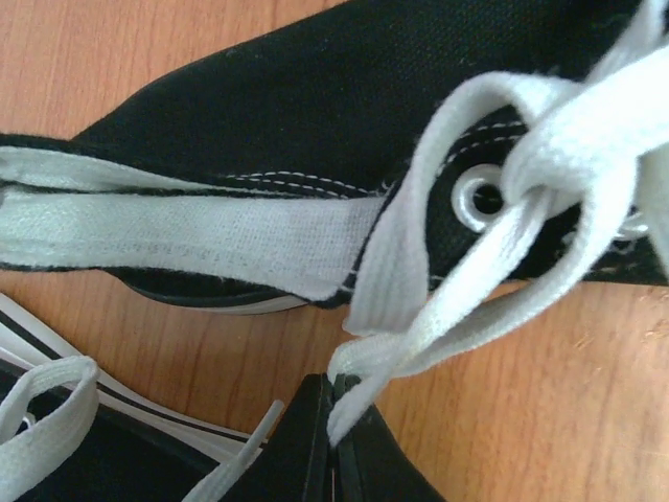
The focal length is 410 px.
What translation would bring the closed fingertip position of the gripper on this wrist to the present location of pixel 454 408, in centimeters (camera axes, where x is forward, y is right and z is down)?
(0.7, 3.0, 0.4)

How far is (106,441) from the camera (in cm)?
10.2

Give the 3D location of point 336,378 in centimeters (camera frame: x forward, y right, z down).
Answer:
(9.0, 0.1, 2.7)

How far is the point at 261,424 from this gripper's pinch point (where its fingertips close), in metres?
0.023

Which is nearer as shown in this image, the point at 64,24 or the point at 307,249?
the point at 307,249

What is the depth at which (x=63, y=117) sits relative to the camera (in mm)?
151

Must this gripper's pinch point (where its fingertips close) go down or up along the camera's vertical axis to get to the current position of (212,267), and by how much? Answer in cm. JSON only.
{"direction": "up", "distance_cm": 3.2}

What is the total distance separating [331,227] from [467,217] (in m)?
0.023

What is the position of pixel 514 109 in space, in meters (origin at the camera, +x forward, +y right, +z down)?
(0.058, 0.027, -0.021)

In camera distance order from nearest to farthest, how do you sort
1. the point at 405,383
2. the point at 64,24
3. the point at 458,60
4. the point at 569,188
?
the point at 569,188, the point at 458,60, the point at 405,383, the point at 64,24

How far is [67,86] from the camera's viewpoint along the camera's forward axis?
0.496ft

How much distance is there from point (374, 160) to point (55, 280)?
0.421 ft

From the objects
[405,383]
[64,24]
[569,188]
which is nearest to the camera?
[569,188]

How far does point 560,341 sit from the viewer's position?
0.095 meters

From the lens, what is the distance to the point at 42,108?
155mm

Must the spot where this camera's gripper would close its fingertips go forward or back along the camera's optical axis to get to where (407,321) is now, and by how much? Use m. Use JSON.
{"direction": "back", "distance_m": 0.031}

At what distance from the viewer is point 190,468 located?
94 millimetres

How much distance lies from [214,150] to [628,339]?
0.104 m

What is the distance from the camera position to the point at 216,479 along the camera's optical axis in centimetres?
8.4

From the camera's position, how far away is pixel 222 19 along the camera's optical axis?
0.131m

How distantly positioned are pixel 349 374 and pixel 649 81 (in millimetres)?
72

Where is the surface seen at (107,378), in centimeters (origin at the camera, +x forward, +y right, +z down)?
(13.4, -7.4, 4.1)

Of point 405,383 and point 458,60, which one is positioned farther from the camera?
point 405,383

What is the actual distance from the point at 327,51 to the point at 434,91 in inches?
0.99

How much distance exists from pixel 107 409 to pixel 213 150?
2.91 inches

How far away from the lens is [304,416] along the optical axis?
0.072 m
